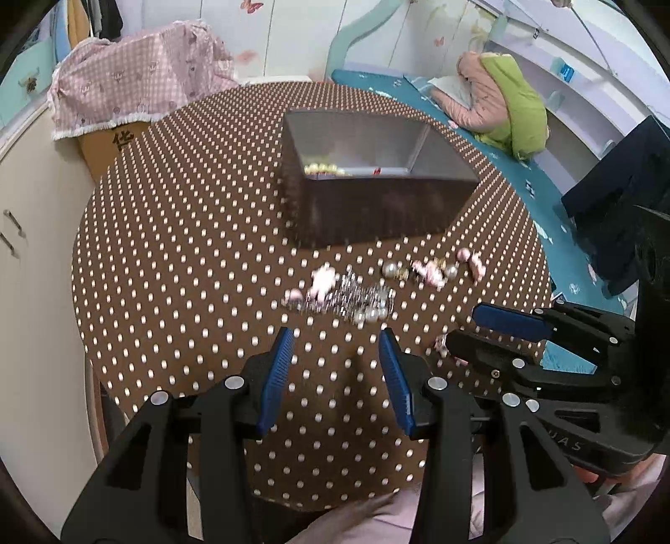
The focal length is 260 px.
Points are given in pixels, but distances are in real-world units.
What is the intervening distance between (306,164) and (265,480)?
0.251 metres

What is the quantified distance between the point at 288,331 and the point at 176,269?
0.357 feet

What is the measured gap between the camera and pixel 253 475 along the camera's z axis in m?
0.104

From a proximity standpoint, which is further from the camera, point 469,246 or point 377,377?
point 469,246

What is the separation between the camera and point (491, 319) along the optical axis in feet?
0.495

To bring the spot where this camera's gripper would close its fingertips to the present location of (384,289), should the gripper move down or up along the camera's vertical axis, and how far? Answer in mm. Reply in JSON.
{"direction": "up", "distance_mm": 21}

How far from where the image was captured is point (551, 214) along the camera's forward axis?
87.7 centimetres

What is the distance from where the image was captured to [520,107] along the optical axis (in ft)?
2.751

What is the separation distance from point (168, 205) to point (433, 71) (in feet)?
6.445

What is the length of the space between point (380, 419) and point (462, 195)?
6.80 inches

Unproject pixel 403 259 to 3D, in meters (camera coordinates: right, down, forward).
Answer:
(0.055, -0.008, 0.201)

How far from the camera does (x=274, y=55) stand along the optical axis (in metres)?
1.070

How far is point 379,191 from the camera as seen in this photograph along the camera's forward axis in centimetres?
15.5

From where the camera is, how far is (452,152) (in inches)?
7.68

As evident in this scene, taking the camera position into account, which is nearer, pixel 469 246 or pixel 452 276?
pixel 452 276

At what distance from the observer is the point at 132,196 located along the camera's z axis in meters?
0.189

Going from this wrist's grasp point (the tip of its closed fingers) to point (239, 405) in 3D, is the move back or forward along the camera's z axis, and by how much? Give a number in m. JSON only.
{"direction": "back", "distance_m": 0.062}

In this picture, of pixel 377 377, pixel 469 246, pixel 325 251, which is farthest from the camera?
pixel 469 246

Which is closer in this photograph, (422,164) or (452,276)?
(452,276)

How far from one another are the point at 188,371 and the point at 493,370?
172 millimetres

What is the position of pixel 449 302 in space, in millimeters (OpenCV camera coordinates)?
(90, 26, 188)

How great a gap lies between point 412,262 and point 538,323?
111 mm

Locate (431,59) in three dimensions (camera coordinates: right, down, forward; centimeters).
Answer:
(67.4, -146.1, 123.9)

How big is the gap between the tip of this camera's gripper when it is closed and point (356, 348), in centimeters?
3.4

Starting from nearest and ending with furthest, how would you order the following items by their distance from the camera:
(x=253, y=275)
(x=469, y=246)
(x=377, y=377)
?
(x=377, y=377) → (x=253, y=275) → (x=469, y=246)

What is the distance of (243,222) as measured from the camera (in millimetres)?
193

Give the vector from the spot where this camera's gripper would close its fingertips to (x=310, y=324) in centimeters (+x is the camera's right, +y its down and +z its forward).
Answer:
(-1.5, 0.0, 3.0)
